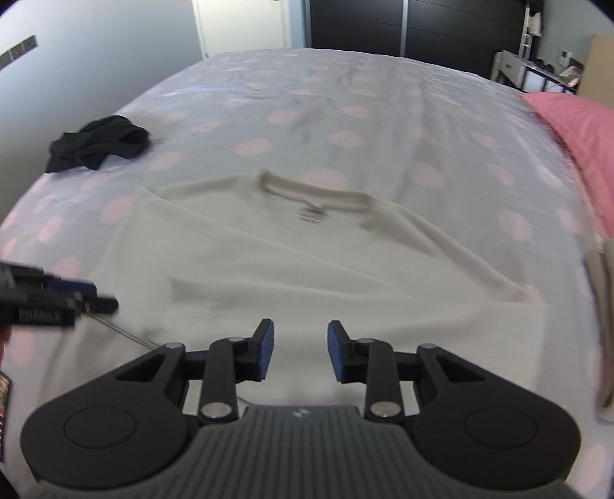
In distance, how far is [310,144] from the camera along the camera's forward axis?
502mm

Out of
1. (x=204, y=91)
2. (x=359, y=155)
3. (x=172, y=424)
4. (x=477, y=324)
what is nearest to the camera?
(x=172, y=424)

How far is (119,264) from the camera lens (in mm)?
346

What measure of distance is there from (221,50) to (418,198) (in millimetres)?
2421

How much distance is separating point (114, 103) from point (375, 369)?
2.070 metres

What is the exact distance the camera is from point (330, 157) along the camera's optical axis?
18.63 inches

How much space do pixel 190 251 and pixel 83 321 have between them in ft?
0.603

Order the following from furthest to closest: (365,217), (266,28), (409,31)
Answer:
(266,28)
(409,31)
(365,217)

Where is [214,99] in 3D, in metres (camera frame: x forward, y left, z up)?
(0.693, 0.248, 0.449)

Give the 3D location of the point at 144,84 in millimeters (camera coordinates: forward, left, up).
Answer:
(1535, 1123, 1242)

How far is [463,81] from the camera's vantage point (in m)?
0.807

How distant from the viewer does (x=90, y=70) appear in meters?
1.070

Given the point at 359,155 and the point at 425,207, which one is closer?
the point at 425,207

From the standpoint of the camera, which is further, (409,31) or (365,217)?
(409,31)

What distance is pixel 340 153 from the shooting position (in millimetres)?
483

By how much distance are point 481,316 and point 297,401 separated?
0.216 m

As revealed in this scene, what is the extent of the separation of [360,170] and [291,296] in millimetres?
254

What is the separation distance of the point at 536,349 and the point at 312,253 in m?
0.312

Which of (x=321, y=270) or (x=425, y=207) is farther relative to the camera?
(x=425, y=207)

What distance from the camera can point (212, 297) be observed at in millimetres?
314

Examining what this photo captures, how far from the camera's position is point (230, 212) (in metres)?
0.398

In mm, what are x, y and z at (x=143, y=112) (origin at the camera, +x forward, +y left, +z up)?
(722, 504, 466)

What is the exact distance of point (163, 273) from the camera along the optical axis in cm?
33.3
